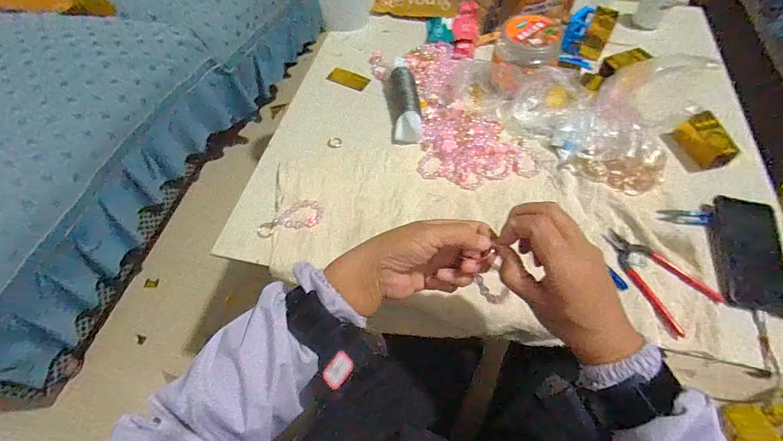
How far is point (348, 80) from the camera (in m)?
0.69
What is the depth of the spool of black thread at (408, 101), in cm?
62.8
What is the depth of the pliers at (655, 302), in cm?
47.3
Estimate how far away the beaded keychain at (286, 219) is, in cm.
52.5
